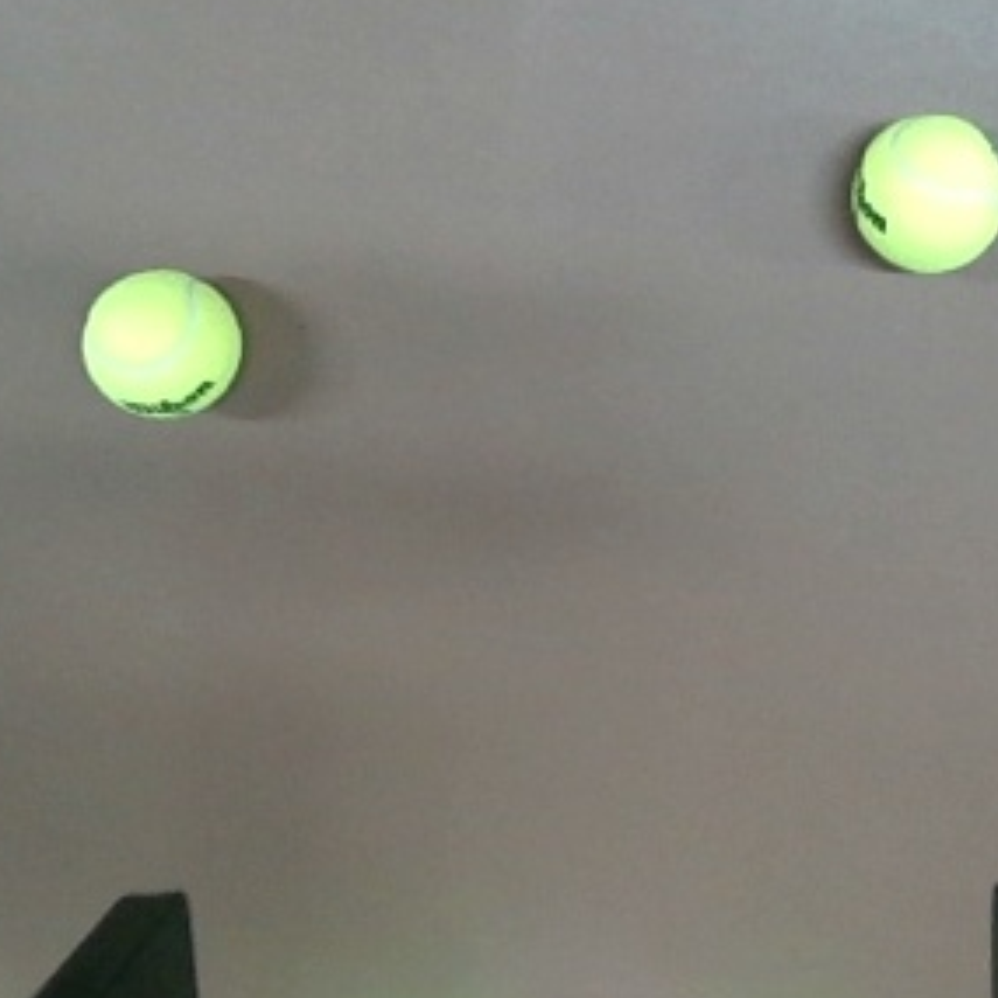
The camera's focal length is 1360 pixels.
viewer distance to the ball at (159,327) (cm) ... 59
gripper opening for the ball at (159,327) (cm) ... 7
